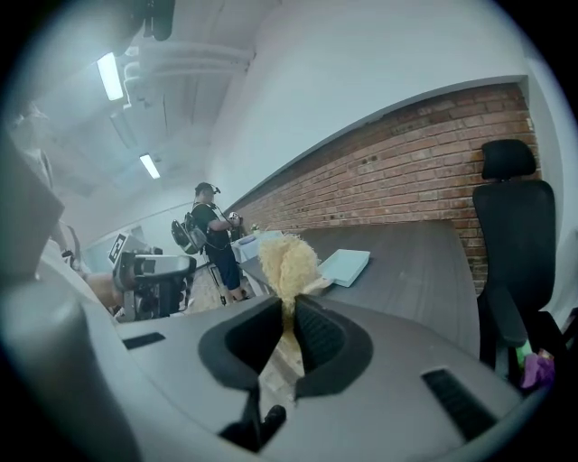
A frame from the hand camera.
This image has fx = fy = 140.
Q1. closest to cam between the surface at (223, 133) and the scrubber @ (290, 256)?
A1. The scrubber @ (290, 256) is closer.

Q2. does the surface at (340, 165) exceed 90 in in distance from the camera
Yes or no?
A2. no

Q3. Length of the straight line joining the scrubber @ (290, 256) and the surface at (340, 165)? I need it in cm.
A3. 103.4 cm

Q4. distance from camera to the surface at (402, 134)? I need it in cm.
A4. Approximately 54.7 cm.

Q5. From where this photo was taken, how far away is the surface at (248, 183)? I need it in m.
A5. It's about 1.814 m away.

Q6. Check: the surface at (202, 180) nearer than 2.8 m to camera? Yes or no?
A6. no

